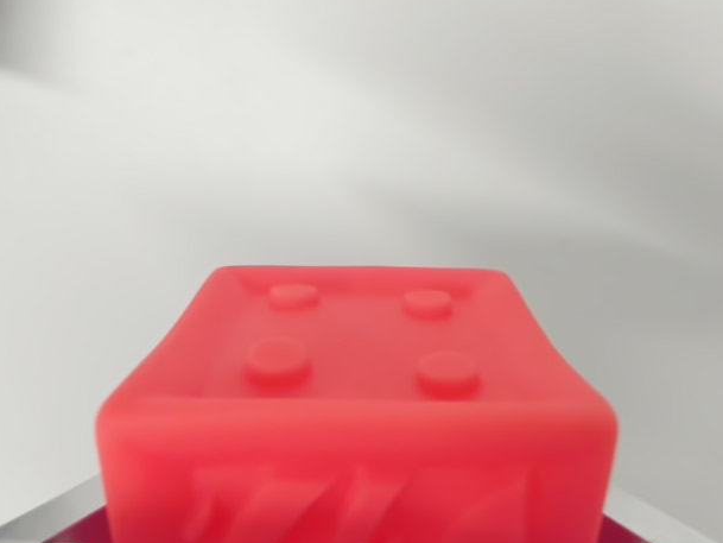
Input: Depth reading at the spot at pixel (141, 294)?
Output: Approximately 8.3 in.
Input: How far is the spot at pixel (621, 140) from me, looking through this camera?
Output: Approximately 7.7 in.
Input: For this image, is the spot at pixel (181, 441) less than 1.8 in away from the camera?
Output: No.
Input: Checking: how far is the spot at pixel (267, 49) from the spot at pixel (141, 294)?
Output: Approximately 3.7 in.
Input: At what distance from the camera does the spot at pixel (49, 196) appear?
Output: Approximately 7.9 in.
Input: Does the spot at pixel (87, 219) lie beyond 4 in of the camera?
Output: Yes.
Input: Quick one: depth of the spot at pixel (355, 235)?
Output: Approximately 8.1 in.
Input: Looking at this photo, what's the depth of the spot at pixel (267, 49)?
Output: Approximately 7.4 in.
